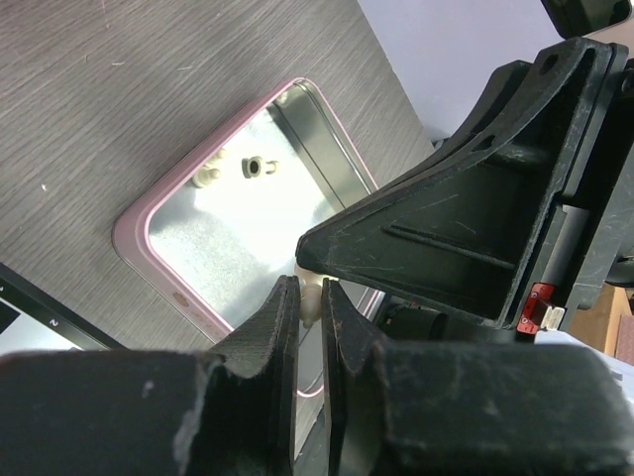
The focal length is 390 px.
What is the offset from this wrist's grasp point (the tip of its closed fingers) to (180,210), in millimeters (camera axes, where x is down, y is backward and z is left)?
(-39, -129, 95)

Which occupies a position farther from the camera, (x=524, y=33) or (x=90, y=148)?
(x=524, y=33)

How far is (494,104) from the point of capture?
0.507 feet

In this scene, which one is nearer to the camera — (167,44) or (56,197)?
(56,197)

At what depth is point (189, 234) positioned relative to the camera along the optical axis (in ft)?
0.927

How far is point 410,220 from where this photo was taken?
0.475 ft

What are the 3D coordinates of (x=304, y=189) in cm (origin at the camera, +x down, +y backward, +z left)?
(-4.6, -36.1, 1.2)

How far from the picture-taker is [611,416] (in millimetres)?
31

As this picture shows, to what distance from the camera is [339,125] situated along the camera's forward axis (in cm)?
31.8

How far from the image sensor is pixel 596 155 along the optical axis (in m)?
0.129

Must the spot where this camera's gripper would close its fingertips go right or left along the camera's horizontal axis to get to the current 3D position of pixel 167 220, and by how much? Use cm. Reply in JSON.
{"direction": "left", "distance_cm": 10.2}

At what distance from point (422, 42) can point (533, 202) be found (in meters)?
0.419

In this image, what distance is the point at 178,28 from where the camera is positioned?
0.286m

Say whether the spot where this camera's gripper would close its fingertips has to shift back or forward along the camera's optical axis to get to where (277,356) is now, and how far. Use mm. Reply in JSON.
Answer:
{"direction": "back", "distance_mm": 75}

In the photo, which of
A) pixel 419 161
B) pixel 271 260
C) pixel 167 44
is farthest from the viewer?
pixel 419 161

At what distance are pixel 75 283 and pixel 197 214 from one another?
0.091m

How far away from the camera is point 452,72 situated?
0.492 m

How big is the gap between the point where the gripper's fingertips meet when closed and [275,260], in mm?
189

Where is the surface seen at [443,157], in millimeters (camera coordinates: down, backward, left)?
(-33, -153, -49)

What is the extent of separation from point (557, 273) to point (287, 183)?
24.6 centimetres

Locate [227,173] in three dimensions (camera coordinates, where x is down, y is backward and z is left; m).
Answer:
(-0.053, -0.306, 0.071)

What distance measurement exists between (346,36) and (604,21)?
1.013 ft

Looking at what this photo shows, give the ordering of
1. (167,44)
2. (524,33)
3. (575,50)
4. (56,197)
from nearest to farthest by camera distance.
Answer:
(575,50)
(56,197)
(167,44)
(524,33)

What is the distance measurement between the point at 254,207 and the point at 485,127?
0.207 m

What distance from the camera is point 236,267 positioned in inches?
12.12

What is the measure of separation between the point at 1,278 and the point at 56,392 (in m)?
0.218

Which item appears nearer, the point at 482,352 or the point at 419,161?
the point at 482,352
